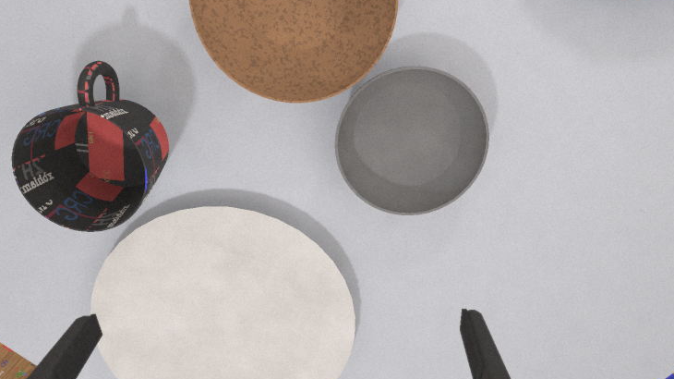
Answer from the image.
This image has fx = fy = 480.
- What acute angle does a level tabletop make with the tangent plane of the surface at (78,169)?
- 82°
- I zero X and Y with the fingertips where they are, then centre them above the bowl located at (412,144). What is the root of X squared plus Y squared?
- 3.2 inches
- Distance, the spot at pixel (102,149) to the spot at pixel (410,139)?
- 10.4 inches
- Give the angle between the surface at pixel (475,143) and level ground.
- 58°
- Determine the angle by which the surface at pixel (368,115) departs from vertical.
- 90°
